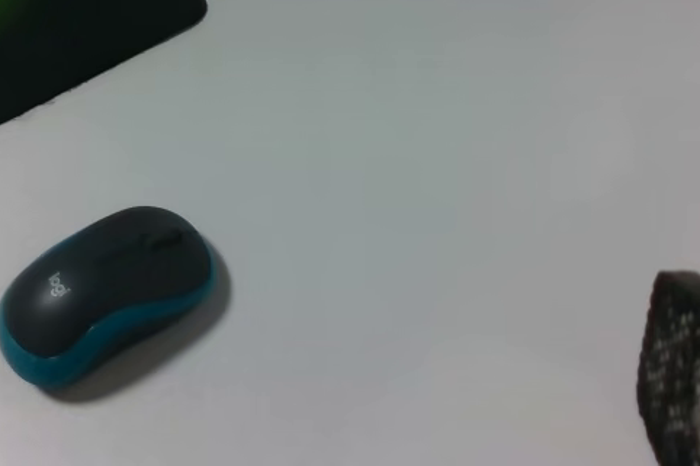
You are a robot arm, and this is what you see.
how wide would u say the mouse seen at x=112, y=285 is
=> It's about 54 millimetres across.
